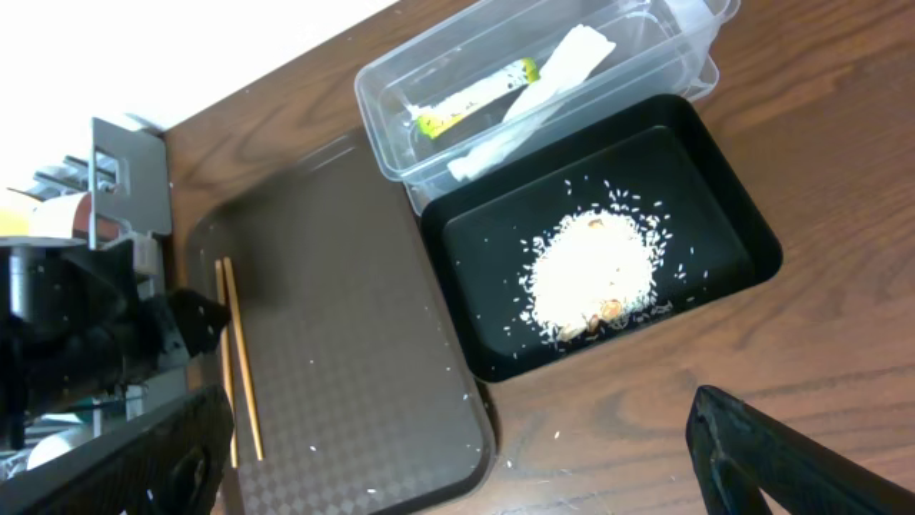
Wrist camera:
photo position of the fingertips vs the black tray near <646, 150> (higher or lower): lower
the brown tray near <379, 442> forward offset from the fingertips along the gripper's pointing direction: 266mm
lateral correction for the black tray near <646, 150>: 184mm right
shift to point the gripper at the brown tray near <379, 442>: 74mm left / 286mm down
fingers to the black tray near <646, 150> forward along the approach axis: 376mm
